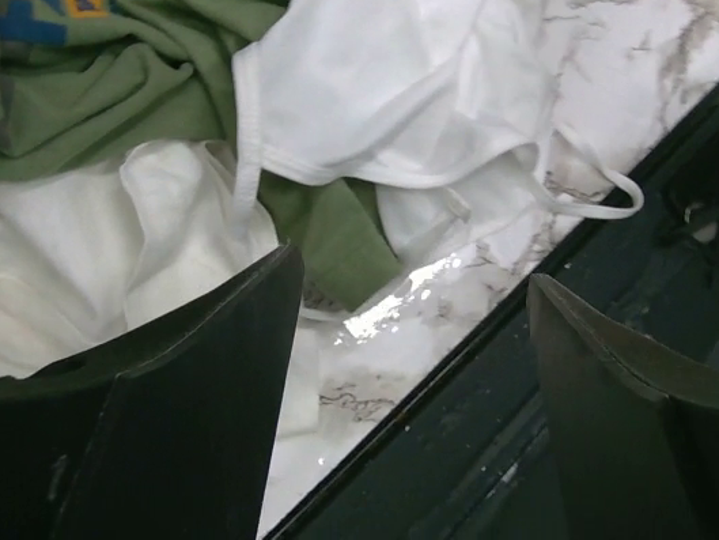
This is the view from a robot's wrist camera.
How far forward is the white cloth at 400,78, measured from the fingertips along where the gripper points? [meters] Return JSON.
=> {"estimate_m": 0.120}
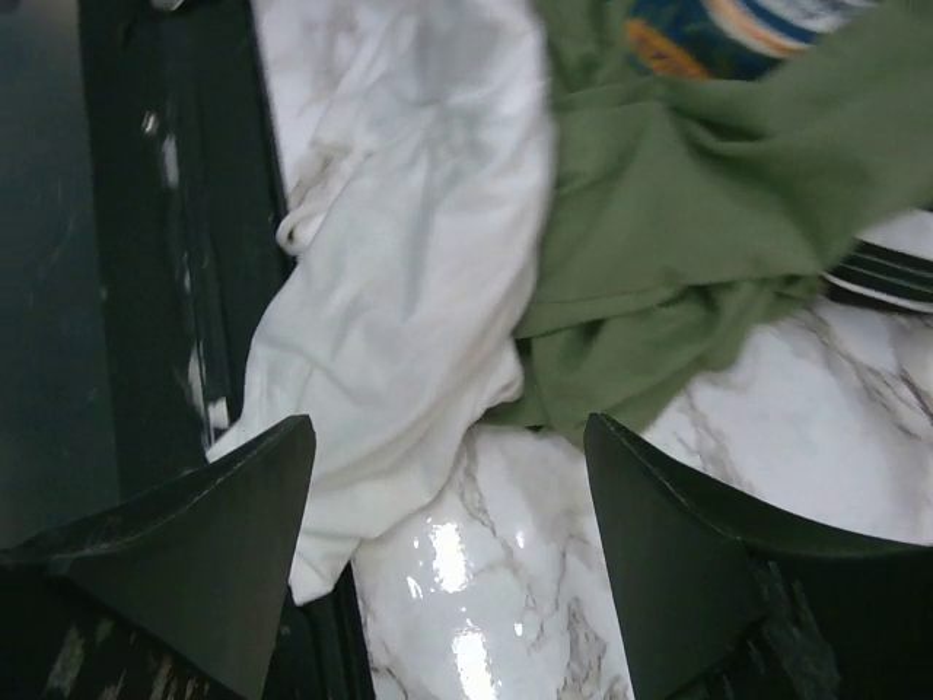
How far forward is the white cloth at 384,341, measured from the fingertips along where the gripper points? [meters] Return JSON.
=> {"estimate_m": 0.106}
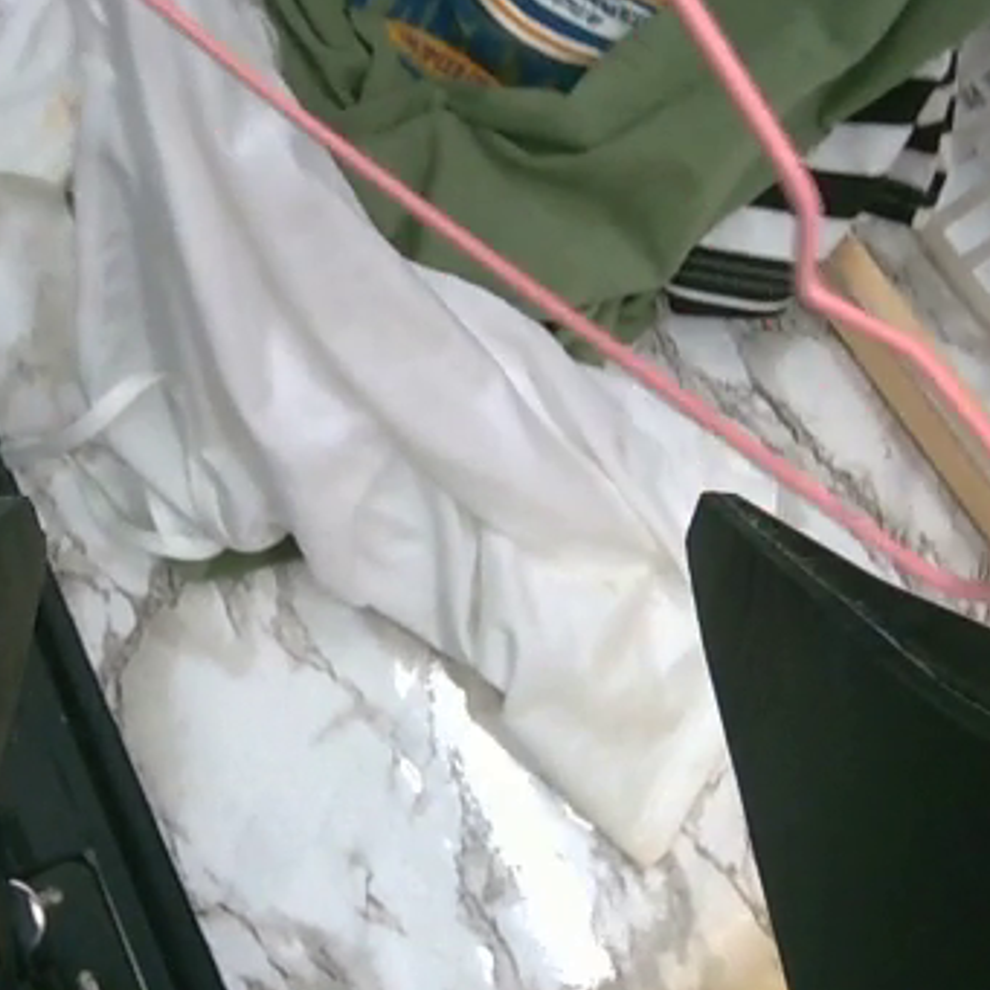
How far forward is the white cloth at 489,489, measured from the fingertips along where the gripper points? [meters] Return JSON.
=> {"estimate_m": 0.156}
